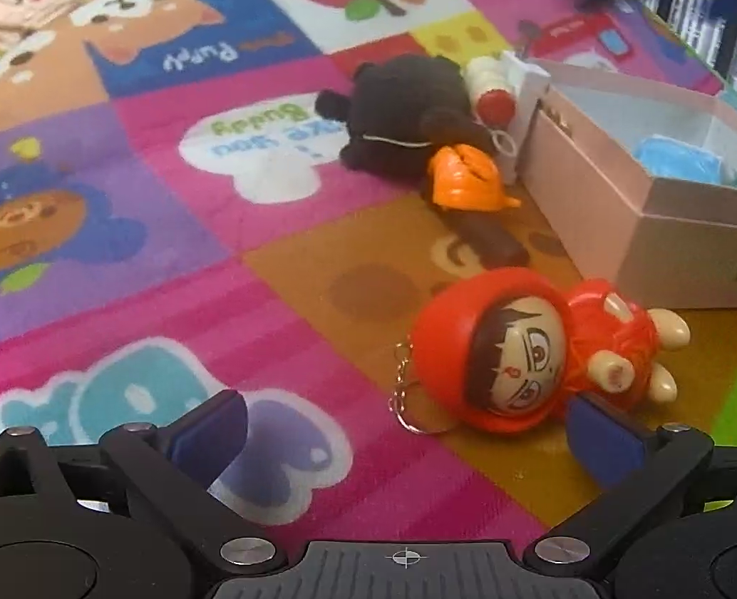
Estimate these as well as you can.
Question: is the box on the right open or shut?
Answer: it's open

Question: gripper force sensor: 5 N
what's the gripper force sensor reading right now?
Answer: 5 N

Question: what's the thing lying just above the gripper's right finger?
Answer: it's a little doll keychain in a red hood and outfit.

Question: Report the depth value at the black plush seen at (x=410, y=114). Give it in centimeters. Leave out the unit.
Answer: 27.1

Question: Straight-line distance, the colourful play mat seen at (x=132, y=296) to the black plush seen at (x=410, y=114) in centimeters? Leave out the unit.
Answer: 16.7

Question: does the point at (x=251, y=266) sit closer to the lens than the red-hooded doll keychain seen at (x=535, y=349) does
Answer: No.

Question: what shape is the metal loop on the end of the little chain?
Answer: it's a round ring.

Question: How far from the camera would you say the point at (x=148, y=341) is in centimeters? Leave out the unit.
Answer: 18.7

